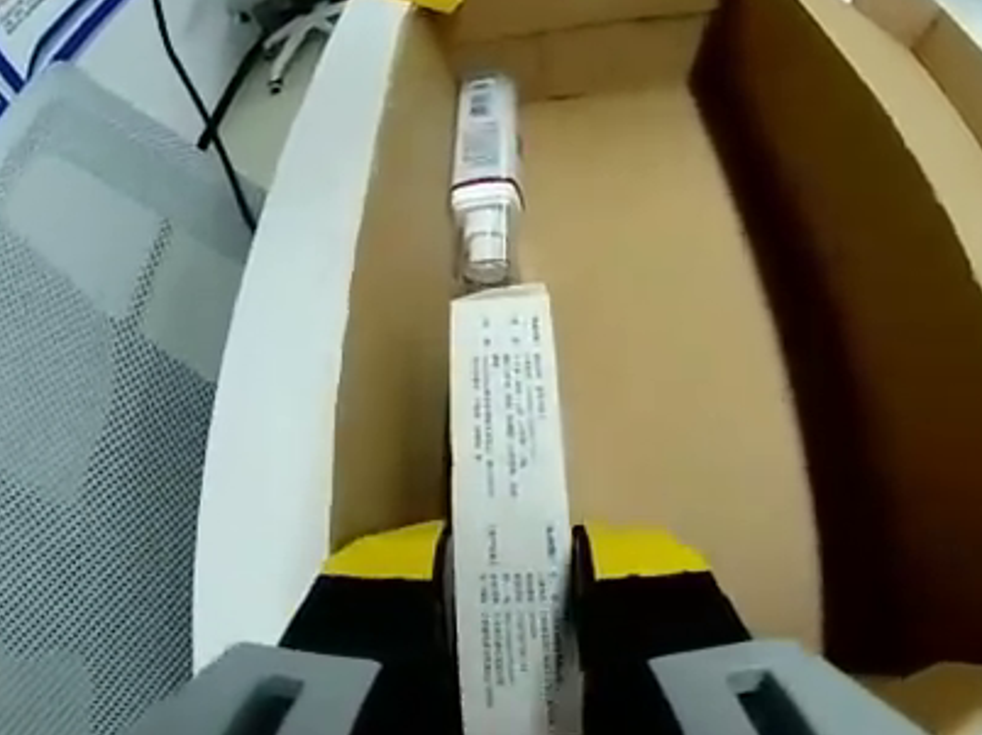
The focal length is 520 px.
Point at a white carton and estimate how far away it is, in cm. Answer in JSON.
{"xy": [519, 677], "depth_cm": 8.9}
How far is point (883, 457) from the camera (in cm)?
12.7
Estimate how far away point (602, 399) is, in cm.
18.1
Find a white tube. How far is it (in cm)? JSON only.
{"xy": [487, 189], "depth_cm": 20.5}
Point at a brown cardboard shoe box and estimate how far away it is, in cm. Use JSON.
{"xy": [856, 365], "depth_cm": 14.6}
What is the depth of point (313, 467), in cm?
19.2
